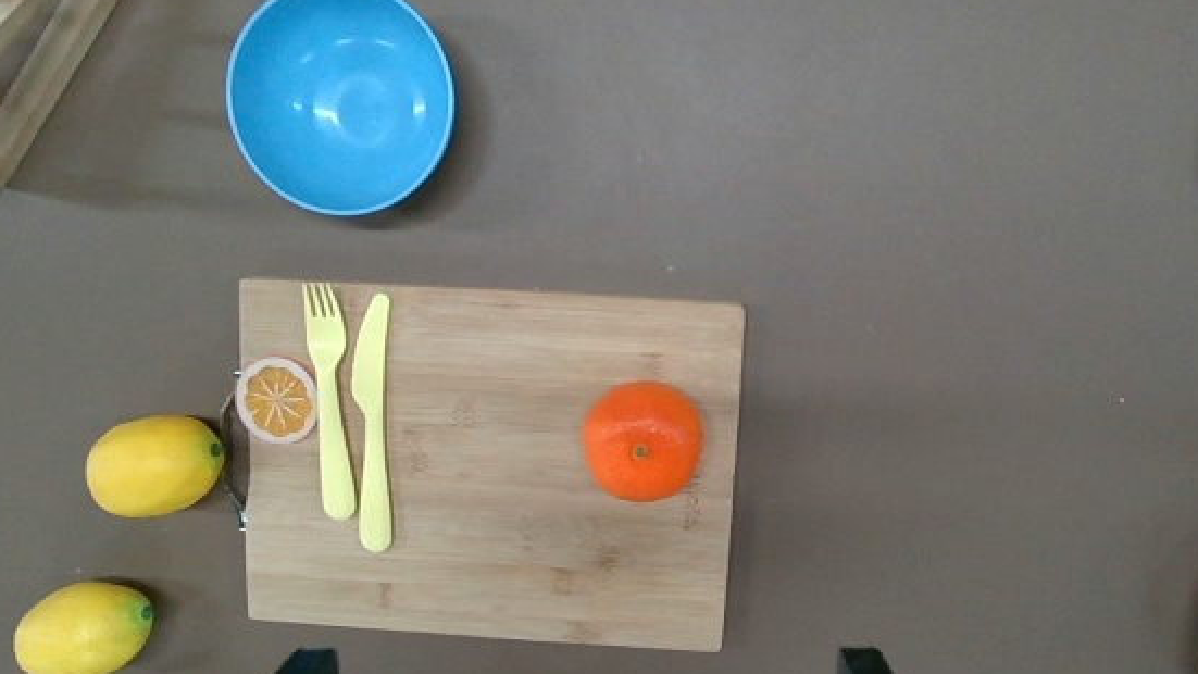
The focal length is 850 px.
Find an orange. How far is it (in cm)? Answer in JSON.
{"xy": [644, 435], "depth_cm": 49.2}
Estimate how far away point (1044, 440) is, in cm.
55.5
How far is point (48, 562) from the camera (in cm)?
58.9
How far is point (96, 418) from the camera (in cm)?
57.3
